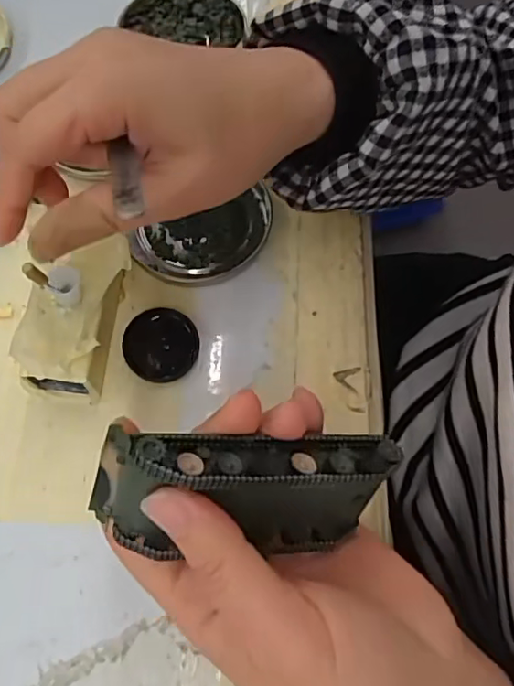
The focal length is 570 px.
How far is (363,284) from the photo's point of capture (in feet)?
0.99

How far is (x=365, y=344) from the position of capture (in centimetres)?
28.9

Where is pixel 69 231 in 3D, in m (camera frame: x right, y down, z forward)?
(-0.070, -0.042, 0.201)

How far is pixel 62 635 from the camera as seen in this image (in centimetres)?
23.6

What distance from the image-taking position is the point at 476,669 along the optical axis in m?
0.21

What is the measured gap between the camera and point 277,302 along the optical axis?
28.9 cm

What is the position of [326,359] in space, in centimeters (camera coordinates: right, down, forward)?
(3.0, 0.5, 28.2)

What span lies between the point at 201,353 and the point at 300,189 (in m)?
0.09

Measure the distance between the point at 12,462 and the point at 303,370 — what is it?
0.14m

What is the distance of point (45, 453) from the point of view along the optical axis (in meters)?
0.26

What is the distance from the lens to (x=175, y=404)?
0.878 ft

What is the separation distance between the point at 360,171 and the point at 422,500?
19.8cm

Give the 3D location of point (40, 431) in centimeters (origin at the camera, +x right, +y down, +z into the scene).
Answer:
(-10.2, 3.9, 25.8)

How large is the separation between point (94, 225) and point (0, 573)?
152 mm

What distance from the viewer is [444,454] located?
12.71 inches

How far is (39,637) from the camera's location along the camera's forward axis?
0.768ft
